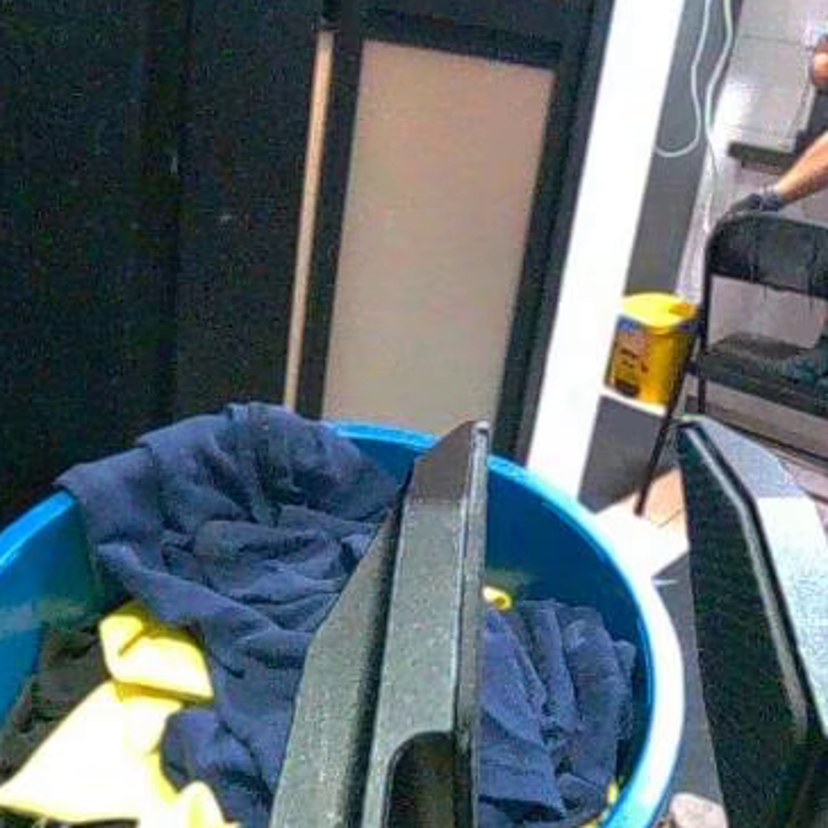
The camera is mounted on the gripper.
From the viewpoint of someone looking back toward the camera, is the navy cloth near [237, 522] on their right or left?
Right.
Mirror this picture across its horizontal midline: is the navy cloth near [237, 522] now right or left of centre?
Left.
